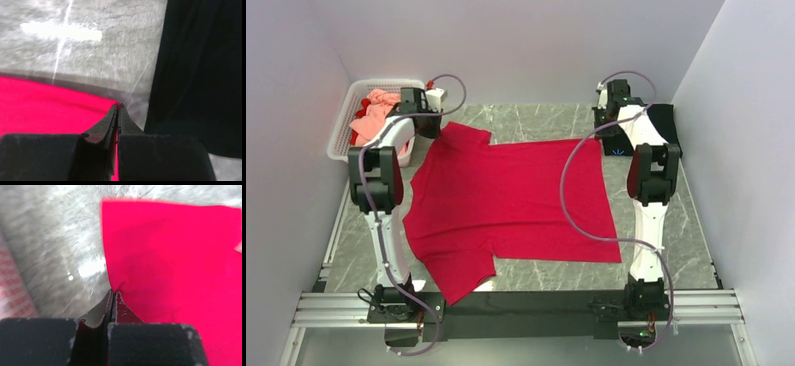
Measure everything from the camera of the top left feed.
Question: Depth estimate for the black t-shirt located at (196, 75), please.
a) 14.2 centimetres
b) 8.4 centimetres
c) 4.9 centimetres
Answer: a) 14.2 centimetres

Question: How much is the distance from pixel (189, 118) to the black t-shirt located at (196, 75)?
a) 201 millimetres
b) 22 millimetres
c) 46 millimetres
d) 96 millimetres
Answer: c) 46 millimetres

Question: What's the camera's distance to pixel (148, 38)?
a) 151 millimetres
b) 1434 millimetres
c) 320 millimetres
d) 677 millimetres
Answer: a) 151 millimetres

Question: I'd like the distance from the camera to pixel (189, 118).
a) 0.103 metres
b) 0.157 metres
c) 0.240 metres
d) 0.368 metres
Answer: b) 0.157 metres

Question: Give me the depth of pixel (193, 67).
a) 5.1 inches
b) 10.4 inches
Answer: a) 5.1 inches

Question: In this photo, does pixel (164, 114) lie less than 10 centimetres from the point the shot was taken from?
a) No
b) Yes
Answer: a) No

